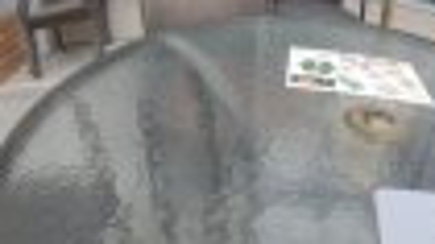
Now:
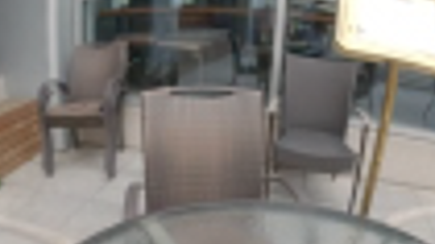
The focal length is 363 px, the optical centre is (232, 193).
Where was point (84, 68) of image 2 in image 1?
out of view
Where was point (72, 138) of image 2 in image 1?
[57, 41]
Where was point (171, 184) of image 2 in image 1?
hidden
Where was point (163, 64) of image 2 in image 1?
out of view
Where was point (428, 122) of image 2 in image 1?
out of view
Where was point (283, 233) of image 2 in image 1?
[320, 36]
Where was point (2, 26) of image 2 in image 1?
out of view
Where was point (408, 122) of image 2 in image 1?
out of view
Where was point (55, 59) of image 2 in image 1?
out of view
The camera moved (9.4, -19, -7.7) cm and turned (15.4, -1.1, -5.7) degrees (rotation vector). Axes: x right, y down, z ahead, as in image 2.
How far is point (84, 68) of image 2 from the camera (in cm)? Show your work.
In image 1: out of view, so can't triangulate
Depth ≈ 276.3 cm
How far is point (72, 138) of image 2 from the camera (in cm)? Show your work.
In image 1: (57, 41)
Lens distortion: too large to triangulate
Depth ≈ 314.7 cm
